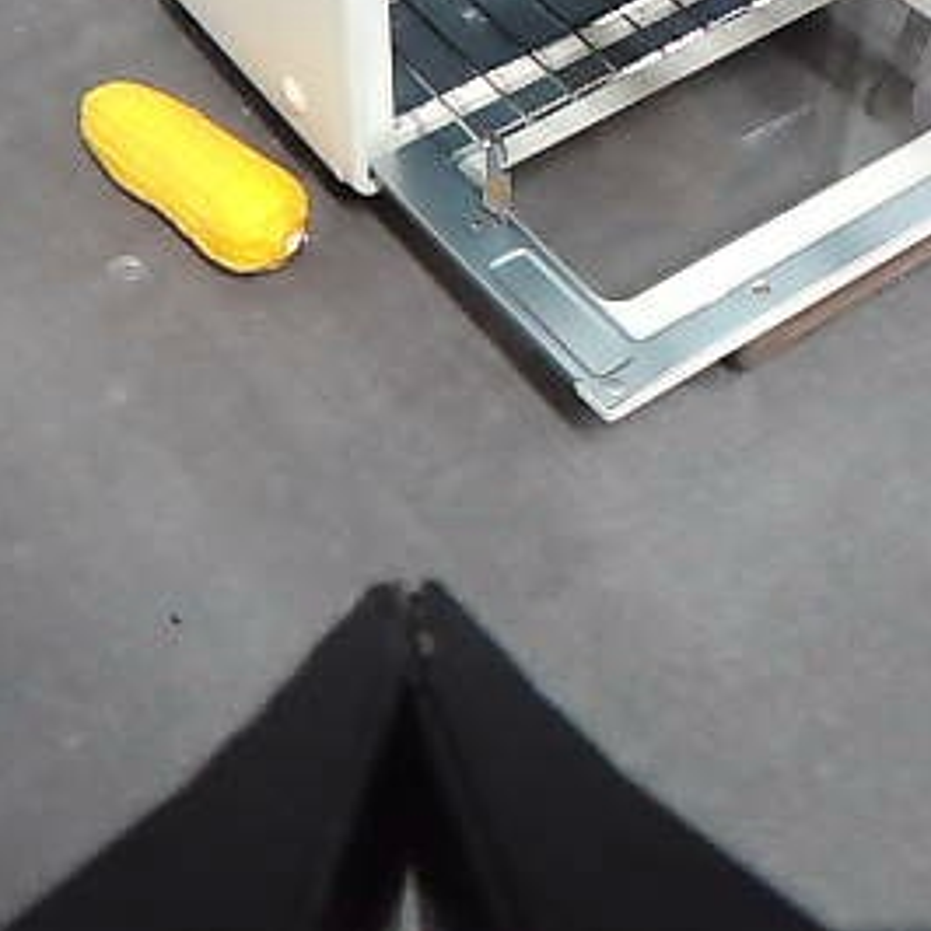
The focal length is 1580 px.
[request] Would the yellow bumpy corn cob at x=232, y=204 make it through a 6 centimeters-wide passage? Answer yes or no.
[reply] Yes.
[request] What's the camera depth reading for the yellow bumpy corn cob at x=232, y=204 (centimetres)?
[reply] 64.4
